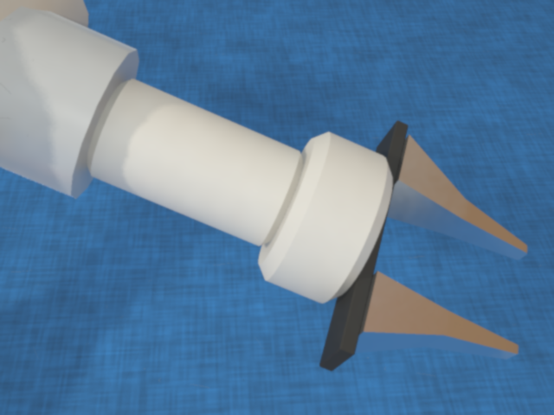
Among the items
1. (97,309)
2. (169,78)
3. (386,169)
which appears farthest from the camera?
(169,78)

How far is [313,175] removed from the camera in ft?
0.822

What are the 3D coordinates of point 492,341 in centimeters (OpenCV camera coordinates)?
(8.6, 5.3, 26.9)

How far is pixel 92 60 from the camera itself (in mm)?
244

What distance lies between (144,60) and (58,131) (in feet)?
2.514

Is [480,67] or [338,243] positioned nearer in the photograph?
[338,243]

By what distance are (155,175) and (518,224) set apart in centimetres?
59.4

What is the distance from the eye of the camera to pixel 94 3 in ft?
3.577

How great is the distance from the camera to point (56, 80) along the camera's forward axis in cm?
23.8

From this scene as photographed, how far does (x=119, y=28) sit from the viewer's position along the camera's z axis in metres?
1.034

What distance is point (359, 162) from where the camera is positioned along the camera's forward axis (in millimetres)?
258

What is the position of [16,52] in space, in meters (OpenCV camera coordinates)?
(-0.092, -0.055, 0.238)

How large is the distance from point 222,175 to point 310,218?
3.7cm

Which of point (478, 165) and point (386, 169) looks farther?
point (478, 165)

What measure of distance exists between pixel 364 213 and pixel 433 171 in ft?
0.201

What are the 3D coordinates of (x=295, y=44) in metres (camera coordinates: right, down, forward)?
(0.028, -0.246, 1.019)

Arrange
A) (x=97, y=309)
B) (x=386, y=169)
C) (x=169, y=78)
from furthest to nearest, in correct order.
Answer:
(x=169, y=78)
(x=97, y=309)
(x=386, y=169)

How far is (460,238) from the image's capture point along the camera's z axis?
0.996ft

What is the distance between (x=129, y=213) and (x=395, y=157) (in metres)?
0.504

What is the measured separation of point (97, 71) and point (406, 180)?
0.433 ft

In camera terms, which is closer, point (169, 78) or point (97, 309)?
point (97, 309)

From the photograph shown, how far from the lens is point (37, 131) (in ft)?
0.787

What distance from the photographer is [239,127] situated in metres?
0.268
